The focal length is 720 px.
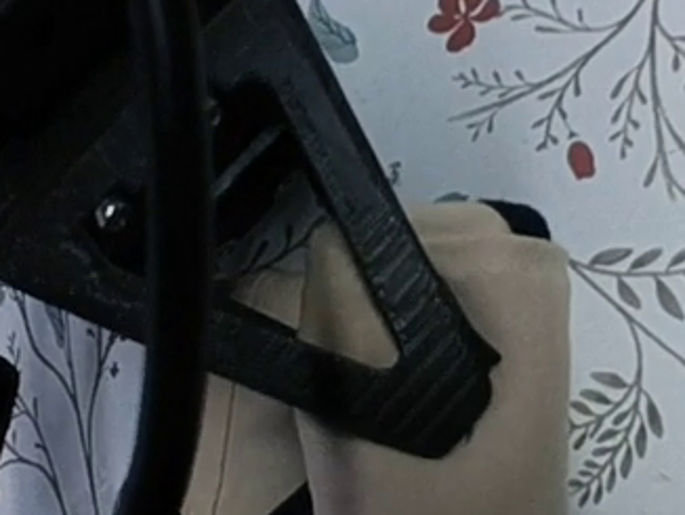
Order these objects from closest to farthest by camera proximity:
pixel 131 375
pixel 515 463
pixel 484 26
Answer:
pixel 515 463 → pixel 484 26 → pixel 131 375

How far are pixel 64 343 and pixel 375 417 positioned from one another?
0.456 feet

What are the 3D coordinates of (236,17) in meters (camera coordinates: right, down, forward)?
(-0.018, -0.039, 0.111)

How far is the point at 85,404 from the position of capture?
7.91 inches

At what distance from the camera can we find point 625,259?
0.129 meters

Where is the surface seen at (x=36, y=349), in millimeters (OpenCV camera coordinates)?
(-100, 30, 219)

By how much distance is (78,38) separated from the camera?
0.101 metres

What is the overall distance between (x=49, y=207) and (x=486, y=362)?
7.3 centimetres

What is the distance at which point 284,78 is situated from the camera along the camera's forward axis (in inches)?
4.34

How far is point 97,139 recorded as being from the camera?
0.107 m

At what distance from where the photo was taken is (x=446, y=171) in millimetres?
155

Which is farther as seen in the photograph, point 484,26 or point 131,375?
point 131,375

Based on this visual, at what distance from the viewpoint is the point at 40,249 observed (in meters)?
0.106

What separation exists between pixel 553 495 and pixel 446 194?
70 mm

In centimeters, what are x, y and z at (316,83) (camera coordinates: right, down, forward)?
(-0.4, -2.7, 11.0)

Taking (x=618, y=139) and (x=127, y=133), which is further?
(x=618, y=139)

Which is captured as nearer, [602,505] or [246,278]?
[602,505]

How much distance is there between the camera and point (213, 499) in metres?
0.155

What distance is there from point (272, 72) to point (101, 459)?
5.20 inches

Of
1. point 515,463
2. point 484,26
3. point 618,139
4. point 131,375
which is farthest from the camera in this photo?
point 131,375

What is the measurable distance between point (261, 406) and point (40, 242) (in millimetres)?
65

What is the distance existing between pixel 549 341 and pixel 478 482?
2.5 cm

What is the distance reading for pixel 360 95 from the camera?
0.564 feet
